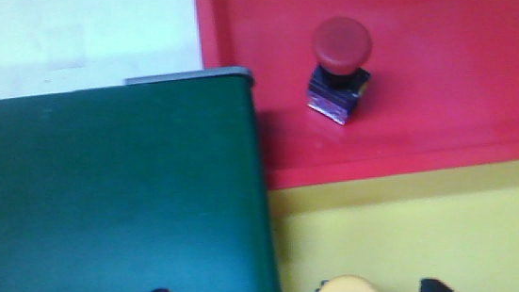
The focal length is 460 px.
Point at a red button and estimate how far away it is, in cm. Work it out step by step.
Pixel: (341, 40)
Edges: (321, 24), (361, 64)
Apparent size = sqrt((361 - 321)^2 + (64 - 24)^2) = 57 px
True size: about 3.7 cm
Distance from the camera = focal length * true size / apparent size = 460 * 3.7 / 57 = 29.9 cm
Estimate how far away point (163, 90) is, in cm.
29.5
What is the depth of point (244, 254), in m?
0.27
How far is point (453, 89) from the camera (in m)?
0.38
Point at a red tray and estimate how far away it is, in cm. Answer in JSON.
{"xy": [480, 65], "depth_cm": 38.3}
